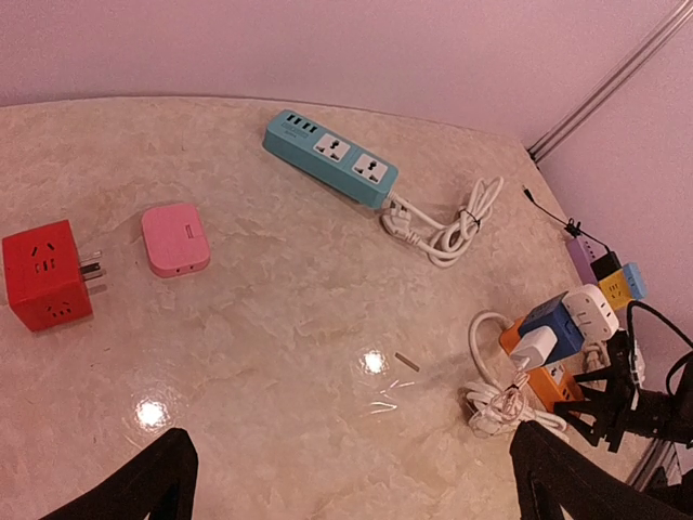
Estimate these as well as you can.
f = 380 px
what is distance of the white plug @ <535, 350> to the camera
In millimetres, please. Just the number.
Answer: 363
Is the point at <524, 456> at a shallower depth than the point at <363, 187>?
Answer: Yep.
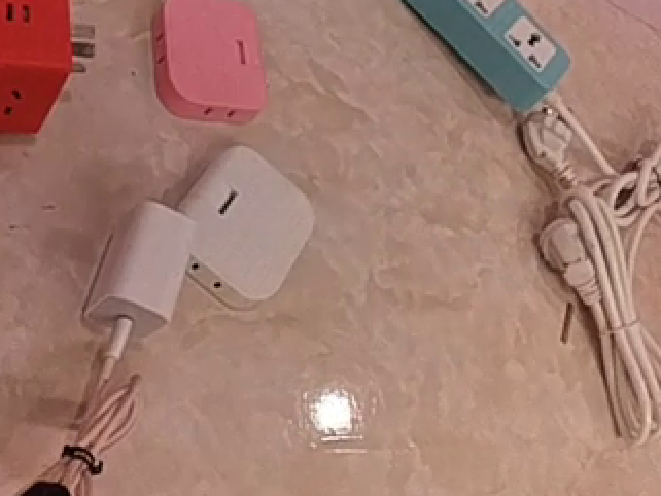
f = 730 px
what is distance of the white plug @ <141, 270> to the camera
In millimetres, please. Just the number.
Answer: 263
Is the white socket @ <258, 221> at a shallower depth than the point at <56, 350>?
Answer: Nope.
